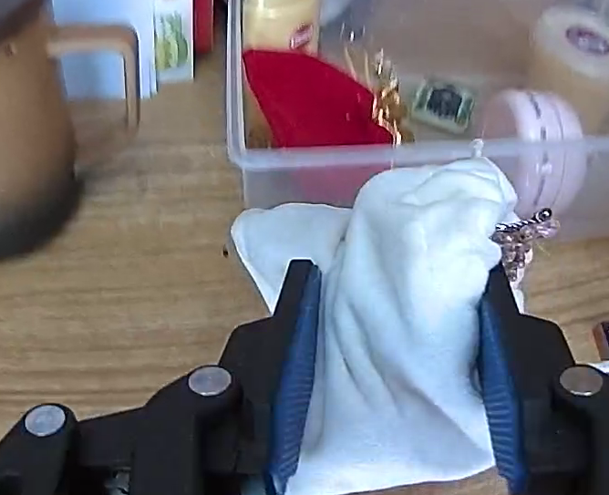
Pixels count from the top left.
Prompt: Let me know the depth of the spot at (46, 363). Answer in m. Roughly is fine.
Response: It's 0.21m away.

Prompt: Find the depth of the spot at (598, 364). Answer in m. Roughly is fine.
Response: 0.22m or so.

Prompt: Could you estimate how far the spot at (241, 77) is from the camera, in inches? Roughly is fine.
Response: I'd estimate 9in.

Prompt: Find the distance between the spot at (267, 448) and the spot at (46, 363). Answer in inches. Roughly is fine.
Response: I get 7in.

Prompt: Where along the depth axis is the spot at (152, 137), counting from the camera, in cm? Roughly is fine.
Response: Roughly 29cm from the viewpoint.

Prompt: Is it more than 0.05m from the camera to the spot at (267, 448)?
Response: Yes.

